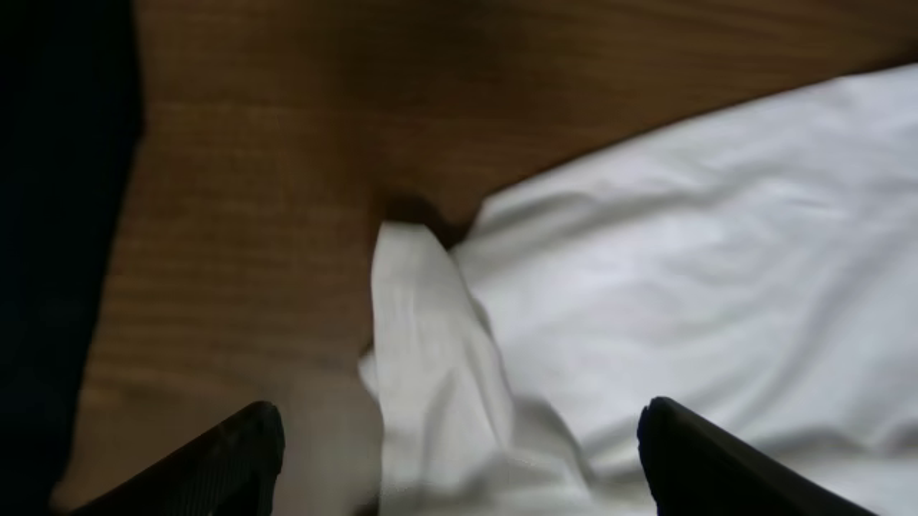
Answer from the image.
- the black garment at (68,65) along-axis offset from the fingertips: 15.6 centimeters
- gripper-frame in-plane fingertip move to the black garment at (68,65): 17.9 centimeters to the left; 5.9 centimeters up
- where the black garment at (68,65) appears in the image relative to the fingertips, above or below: above
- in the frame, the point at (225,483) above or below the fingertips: below
